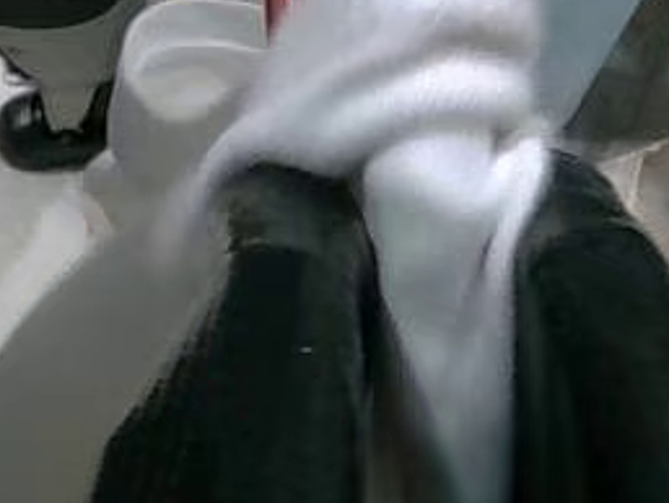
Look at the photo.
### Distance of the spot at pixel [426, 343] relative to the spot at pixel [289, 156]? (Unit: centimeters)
Roughly 1.9 centimeters.

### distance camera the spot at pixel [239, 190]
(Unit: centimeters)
The spot at pixel [239, 190] sits about 8.3 centimeters away.

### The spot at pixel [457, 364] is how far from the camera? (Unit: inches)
2.9 inches or so.

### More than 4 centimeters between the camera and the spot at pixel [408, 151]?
yes

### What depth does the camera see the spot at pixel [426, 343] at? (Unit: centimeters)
Close to 7.3 centimeters.

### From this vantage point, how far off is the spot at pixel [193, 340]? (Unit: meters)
I'd estimate 0.069 meters.

